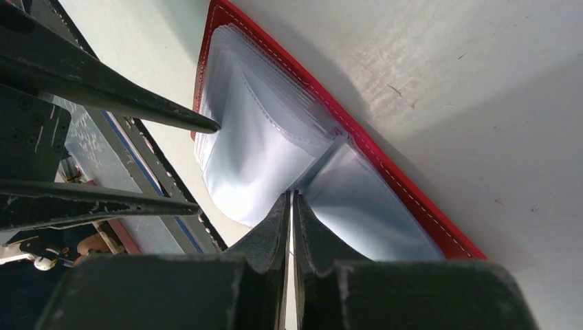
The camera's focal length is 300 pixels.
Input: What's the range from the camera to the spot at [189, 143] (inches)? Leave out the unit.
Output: 9.0
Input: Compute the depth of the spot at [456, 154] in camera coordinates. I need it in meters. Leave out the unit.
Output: 0.096
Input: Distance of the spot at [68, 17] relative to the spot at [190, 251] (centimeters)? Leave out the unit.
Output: 27.3
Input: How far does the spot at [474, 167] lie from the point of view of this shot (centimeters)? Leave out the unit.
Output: 9.4
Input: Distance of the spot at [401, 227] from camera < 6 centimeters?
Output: No.
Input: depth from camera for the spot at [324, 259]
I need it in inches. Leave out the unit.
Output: 2.8
